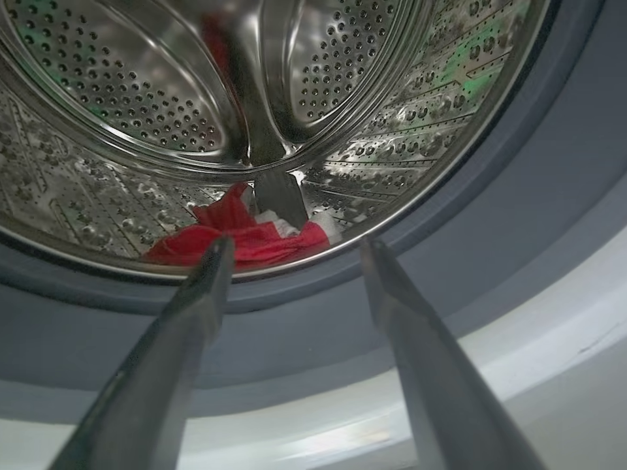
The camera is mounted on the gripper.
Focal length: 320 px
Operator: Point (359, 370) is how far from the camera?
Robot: Roughly 18.6 cm
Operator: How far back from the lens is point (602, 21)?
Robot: Roughly 12.6 cm
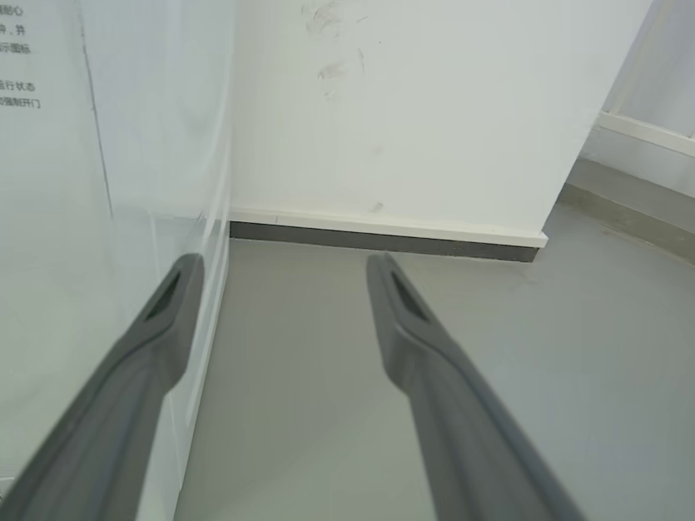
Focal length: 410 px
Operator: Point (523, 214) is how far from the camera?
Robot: Roughly 94.8 cm
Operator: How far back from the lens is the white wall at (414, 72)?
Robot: Roughly 74.9 cm
